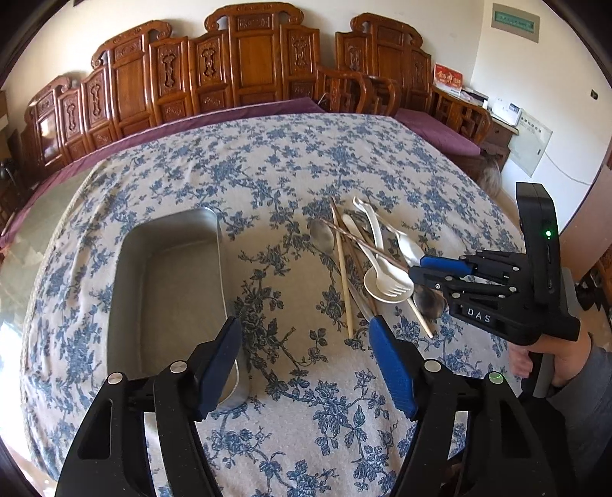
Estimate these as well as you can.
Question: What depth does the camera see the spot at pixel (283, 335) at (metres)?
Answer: 0.220m from the camera.

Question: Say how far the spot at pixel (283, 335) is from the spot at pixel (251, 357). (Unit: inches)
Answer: I'd say 1.5in.

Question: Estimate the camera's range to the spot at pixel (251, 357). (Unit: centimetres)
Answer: Roughly 20.4cm from the viewpoint.

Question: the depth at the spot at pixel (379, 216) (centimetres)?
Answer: Depth: 32.1cm.

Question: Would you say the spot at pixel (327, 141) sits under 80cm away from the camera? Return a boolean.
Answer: true

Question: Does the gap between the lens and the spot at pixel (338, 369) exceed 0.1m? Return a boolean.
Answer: true

